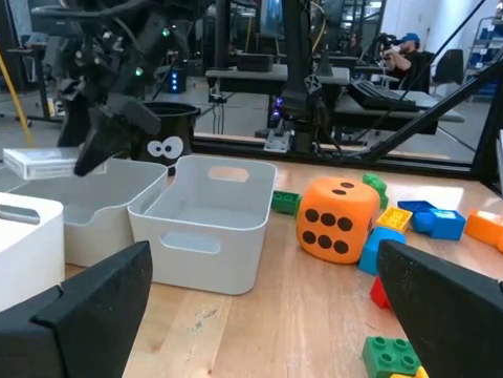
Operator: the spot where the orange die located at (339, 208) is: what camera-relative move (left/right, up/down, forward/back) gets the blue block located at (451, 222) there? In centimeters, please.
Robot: left by 17.4, up by 2.2 and back by 7.4
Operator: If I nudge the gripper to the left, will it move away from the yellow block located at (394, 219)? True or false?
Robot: true
